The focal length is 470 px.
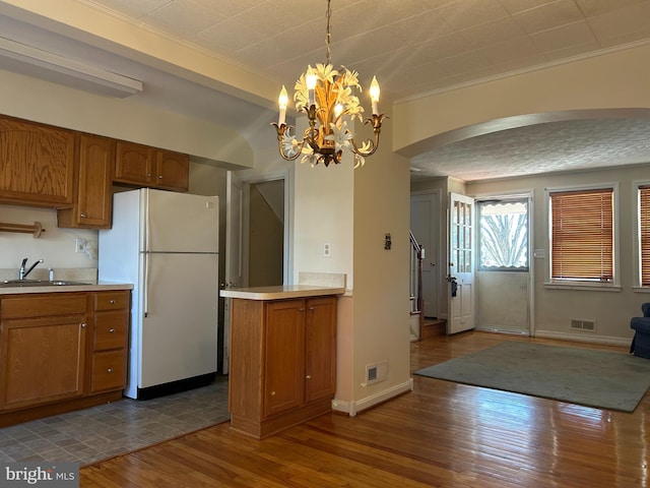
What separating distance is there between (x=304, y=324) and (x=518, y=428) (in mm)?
1639

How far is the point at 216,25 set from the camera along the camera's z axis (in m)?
2.63

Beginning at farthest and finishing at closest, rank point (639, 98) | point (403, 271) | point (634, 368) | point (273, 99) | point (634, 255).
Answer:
point (634, 255)
point (634, 368)
point (403, 271)
point (273, 99)
point (639, 98)

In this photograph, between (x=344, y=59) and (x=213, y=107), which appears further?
(x=213, y=107)

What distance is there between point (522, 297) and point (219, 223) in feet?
16.5

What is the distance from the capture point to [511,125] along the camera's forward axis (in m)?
3.51

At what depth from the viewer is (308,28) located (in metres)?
2.64

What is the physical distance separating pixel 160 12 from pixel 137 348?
98.3 inches

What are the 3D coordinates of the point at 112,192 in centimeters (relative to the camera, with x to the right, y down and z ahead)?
(-183, -44, 403)

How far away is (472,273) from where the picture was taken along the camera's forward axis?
7.88 metres

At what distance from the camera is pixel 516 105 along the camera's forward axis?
329cm

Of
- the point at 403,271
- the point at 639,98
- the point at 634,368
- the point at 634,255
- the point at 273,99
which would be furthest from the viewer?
the point at 634,255

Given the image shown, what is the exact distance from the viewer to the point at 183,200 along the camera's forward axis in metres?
4.05

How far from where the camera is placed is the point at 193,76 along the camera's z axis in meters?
2.98

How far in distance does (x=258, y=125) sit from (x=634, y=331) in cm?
584

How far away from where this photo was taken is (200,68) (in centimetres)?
295

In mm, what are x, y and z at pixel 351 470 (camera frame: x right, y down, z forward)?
(145, 1221, 2525)

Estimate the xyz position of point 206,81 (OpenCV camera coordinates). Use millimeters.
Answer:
(-777, -1064, 3070)

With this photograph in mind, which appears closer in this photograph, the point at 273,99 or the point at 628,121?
the point at 273,99

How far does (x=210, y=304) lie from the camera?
4250 millimetres

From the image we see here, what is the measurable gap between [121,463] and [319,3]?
267cm

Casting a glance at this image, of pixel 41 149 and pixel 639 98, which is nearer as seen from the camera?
pixel 639 98

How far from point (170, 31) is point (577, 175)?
251 inches
